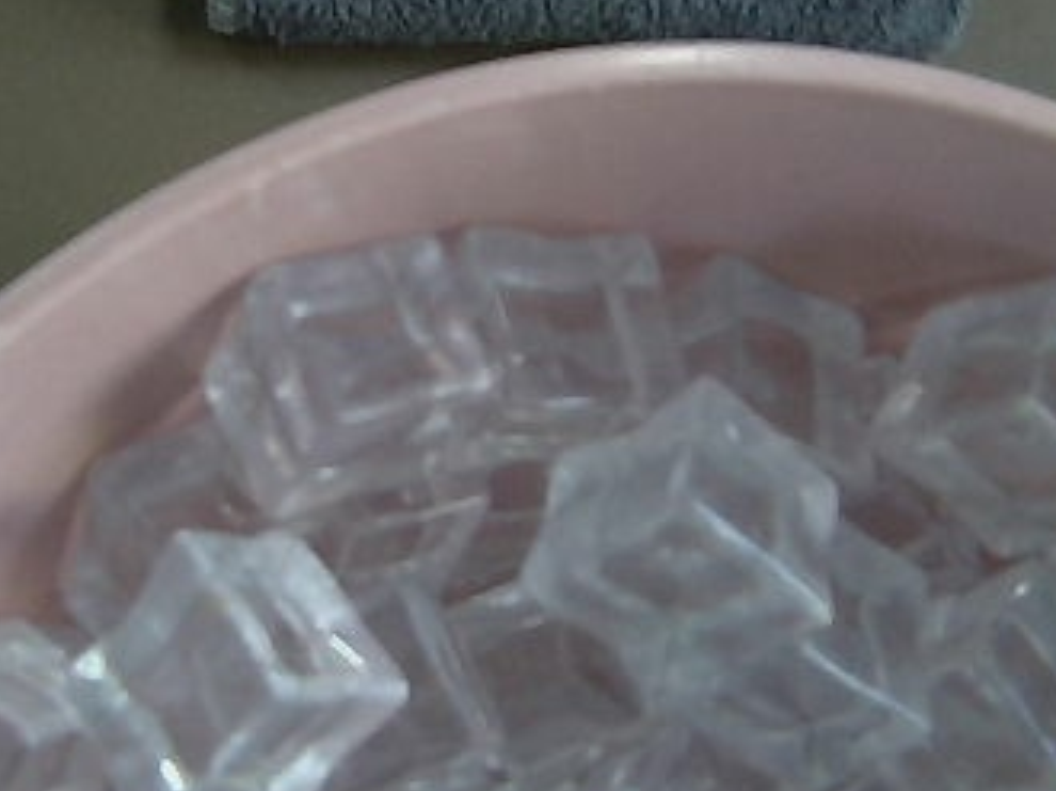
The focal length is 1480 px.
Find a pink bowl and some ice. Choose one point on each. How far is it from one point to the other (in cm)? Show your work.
Pink bowl: at (884, 180), depth ≈ 14.9 cm
Ice: at (238, 683), depth ≈ 15.5 cm
Gap across the image ≈ 8.4 cm
Depth gap = 15.5 - 14.9 = 0.6 cm
Distance = √(gap across the image² + depth gap²) = √(8.4² + 0.6²) = 8.4 cm
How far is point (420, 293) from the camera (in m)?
0.157
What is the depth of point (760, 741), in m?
0.165
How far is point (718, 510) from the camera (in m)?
0.161
